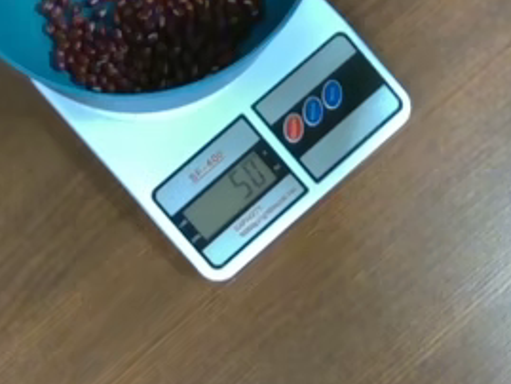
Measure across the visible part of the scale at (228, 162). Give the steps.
True size ≈ 15.2 cm
Edge pixels: (126, 188), (333, 8)
Size in pixels = √((333 - 126)² + (188 - 8)²) = 274 px
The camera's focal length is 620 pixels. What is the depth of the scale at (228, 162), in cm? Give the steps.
Depth = focal length · true size / size in pixels = 620 · 15.2 / 274 = 34.4 cm
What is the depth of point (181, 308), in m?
0.346
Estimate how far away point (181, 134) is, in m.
0.335
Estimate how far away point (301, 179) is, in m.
0.338
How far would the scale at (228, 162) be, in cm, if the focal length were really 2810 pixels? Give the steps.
Depth = focal length · true size / size in pixels = 2810 · 15.2 / 274 = 155.9 cm
